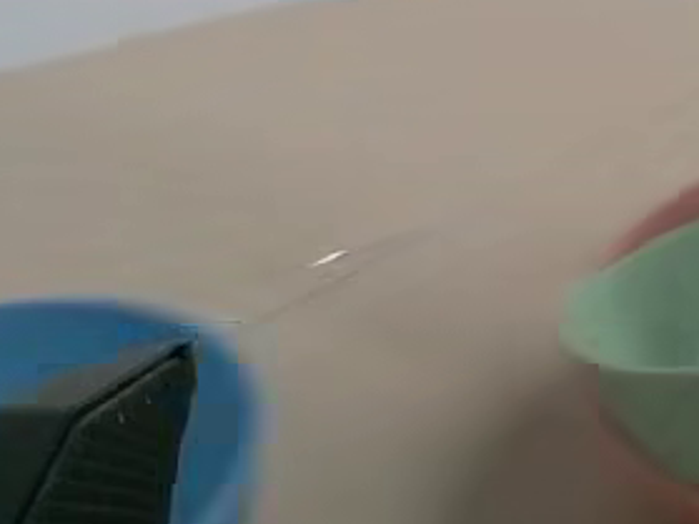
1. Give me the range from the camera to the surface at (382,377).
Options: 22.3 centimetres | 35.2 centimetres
35.2 centimetres
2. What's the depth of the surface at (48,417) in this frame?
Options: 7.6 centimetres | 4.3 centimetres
7.6 centimetres
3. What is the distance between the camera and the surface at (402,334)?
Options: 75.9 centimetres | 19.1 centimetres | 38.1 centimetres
38.1 centimetres
